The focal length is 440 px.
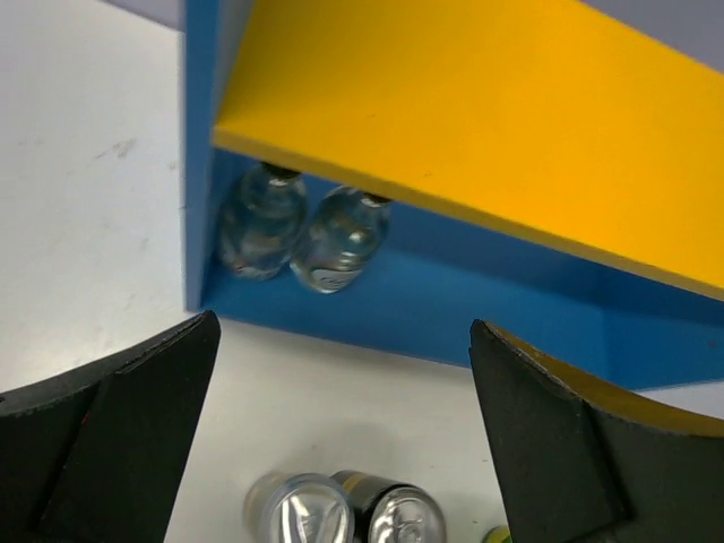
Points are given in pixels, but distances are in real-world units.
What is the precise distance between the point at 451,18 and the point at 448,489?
408mm

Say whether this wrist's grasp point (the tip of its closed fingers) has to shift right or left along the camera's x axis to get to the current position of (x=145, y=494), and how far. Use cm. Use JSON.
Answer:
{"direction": "left", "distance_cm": 4.4}

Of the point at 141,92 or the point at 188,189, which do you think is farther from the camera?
the point at 141,92

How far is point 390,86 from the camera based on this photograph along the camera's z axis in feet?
0.70

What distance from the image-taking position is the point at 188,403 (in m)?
0.13

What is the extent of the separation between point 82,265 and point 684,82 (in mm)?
507

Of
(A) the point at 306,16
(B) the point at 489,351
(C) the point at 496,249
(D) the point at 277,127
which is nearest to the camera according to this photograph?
(B) the point at 489,351

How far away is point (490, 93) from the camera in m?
0.24

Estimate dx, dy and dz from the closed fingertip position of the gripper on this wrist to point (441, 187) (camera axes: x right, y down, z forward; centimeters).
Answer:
(4.3, -5.8, 5.5)

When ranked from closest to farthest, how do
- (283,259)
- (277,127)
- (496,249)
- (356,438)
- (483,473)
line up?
(277,127) → (283,259) → (356,438) → (483,473) → (496,249)

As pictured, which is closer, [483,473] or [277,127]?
[277,127]

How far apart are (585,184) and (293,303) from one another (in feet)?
0.93

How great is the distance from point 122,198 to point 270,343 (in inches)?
7.85

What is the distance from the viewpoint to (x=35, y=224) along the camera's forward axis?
389 mm

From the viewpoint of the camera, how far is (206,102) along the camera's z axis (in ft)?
0.54

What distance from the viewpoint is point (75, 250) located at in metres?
0.39

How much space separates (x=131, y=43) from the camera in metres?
0.48

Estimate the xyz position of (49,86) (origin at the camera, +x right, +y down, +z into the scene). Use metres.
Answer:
(-0.308, -0.186, 0.434)

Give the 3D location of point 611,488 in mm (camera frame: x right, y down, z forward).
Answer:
(38, 32, 66)

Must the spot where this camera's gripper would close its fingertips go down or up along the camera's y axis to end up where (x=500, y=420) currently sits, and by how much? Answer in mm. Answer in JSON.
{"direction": "down", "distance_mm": 21}

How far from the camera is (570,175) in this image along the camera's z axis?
239 mm

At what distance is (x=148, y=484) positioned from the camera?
10.3 centimetres

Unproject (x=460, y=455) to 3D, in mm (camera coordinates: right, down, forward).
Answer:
(104, 187, 456)

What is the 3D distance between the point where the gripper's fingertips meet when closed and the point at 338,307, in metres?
0.30

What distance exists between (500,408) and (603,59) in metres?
0.28

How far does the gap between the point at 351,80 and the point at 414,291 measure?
31.1 cm
